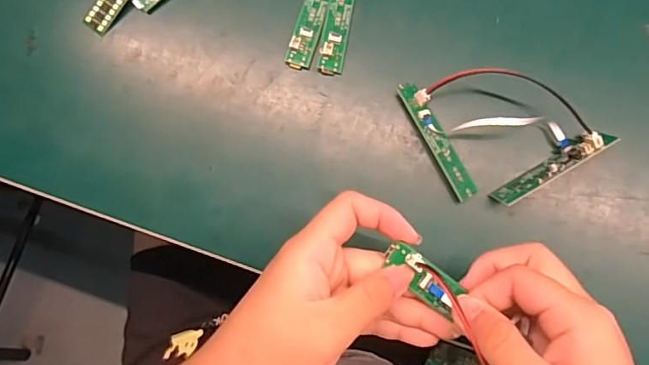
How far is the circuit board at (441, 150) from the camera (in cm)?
32.4
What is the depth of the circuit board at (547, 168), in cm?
31.3
